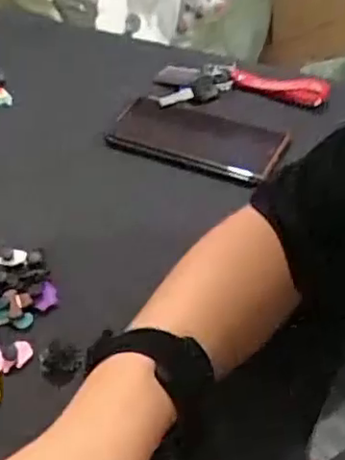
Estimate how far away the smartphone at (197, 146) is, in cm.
57.8
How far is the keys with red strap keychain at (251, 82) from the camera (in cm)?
62.2
